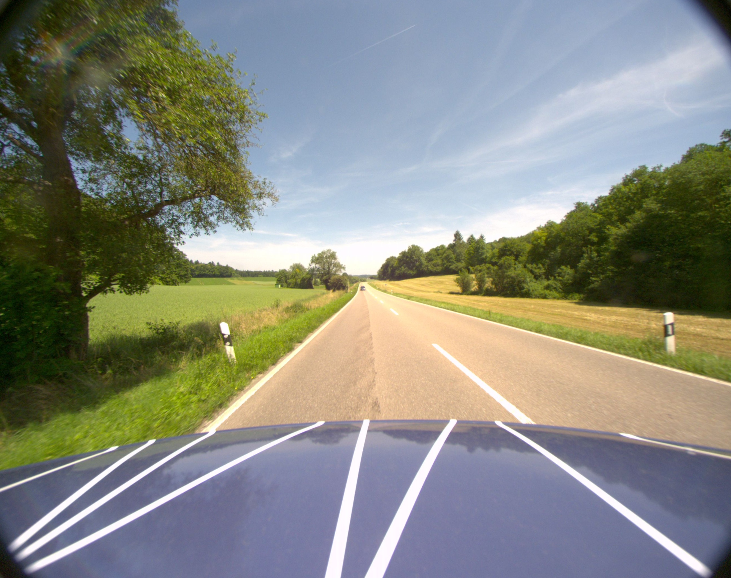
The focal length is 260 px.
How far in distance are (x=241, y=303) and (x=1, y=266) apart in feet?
80.5

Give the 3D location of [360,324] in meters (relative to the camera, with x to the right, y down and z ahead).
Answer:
(-0.30, 1.50, 11.71)

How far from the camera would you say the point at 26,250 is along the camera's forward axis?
533cm

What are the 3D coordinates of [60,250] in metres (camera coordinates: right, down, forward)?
(-6.55, -0.88, 5.48)

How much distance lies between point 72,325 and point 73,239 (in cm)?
200

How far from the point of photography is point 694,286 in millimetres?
26703

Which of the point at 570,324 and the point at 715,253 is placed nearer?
the point at 570,324

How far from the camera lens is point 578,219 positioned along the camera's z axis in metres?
50.1

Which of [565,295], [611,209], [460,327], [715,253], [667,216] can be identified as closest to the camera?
[460,327]

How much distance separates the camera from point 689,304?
94.5 ft

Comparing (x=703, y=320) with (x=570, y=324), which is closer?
(x=570, y=324)

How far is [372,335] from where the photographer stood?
29.4 feet

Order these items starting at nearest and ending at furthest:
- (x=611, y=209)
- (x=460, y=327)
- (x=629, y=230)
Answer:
(x=460, y=327) < (x=629, y=230) < (x=611, y=209)

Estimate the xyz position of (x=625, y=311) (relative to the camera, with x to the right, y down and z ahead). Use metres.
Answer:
(26.28, 1.96, 26.10)

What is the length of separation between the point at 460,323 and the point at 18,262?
12.7 metres

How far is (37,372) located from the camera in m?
5.21

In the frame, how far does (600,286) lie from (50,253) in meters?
55.2

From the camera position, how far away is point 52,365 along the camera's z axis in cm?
567

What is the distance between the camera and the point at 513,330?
9.68 metres

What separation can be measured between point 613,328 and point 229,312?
27220mm

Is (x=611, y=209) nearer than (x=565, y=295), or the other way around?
(x=565, y=295)

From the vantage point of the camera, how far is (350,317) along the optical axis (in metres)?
14.8

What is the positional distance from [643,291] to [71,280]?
52.4 m
